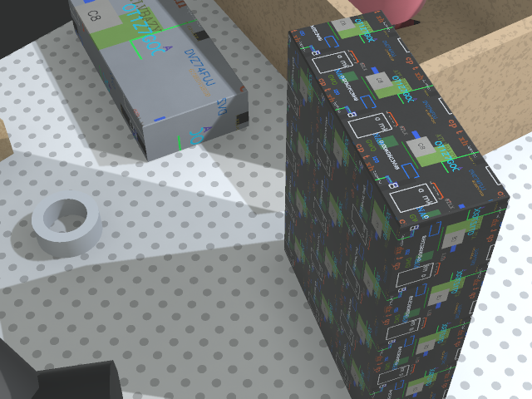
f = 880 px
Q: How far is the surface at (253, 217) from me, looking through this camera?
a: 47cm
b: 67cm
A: b
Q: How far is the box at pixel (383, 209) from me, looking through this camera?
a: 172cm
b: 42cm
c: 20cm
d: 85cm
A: b
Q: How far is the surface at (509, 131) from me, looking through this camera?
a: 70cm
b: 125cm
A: a
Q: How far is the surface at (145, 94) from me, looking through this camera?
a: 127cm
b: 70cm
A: b
